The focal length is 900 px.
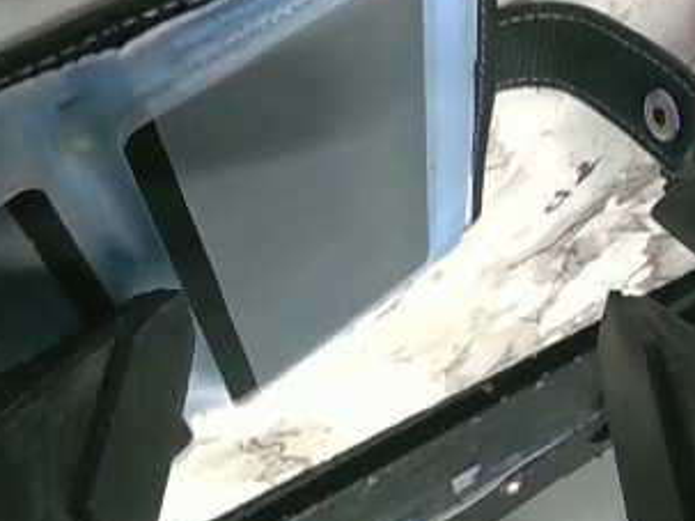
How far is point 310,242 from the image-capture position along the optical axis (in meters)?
0.169

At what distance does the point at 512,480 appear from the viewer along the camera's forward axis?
0.417 metres

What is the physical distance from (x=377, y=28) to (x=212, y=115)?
0.100 feet

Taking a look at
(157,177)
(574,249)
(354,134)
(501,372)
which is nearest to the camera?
(157,177)

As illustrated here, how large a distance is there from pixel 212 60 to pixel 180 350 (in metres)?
0.047

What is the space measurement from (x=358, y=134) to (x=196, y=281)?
0.122 feet

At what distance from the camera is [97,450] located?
11.3cm

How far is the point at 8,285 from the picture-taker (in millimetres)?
129

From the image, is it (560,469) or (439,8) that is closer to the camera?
(439,8)

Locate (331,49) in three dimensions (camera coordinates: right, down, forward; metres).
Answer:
(-0.002, -0.033, 0.139)

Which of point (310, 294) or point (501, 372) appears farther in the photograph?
point (501, 372)

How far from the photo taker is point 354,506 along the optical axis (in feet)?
1.055

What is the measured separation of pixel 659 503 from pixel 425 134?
0.082 meters

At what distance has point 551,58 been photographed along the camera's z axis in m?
0.180

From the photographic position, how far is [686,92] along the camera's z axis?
6.30 inches

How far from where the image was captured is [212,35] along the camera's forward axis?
12.5 centimetres

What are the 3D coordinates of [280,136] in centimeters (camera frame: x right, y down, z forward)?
(-1.0, -2.0, 14.5)

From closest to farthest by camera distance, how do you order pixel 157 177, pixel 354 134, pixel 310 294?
1. pixel 157 177
2. pixel 354 134
3. pixel 310 294

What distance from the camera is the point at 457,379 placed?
0.299 m

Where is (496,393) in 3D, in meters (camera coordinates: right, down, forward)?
(0.059, 0.052, 0.352)
